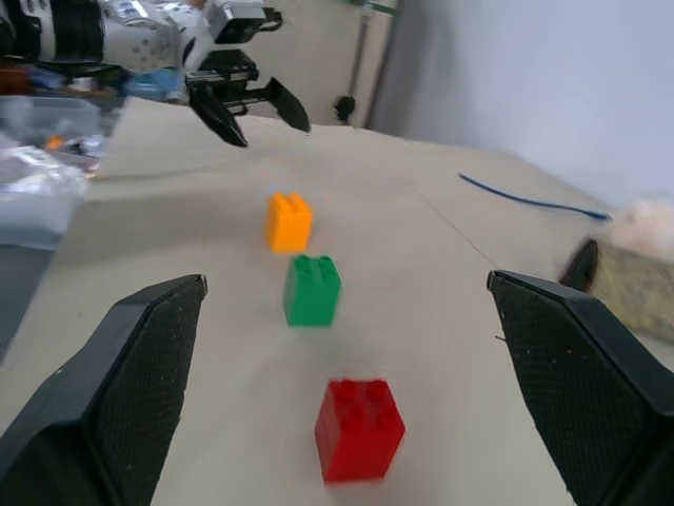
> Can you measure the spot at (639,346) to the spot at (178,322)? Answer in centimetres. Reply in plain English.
The direct distance between the spot at (639,346) and the spot at (178,322) works out to 8 centimetres.
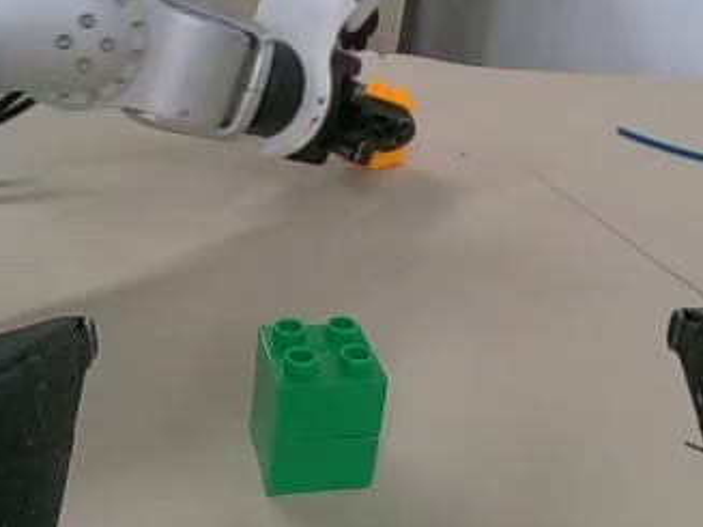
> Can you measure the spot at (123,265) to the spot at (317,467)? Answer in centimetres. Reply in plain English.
The direct distance between the spot at (123,265) and the spot at (317,467) works out to 15 centimetres.
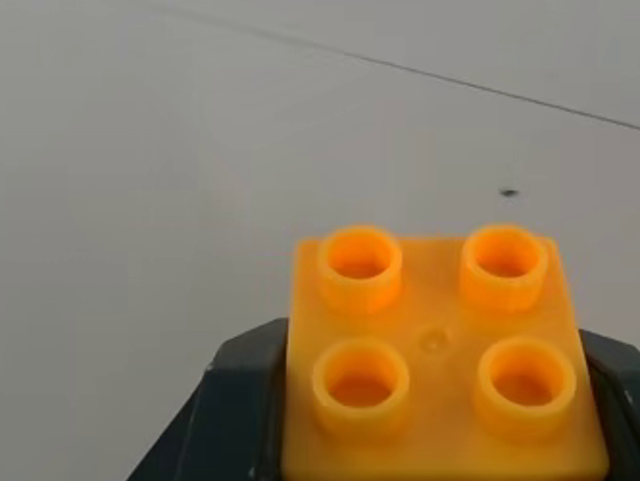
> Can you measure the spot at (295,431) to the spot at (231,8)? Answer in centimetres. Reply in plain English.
The direct distance between the spot at (295,431) and the spot at (231,8) works out to 22 centimetres.
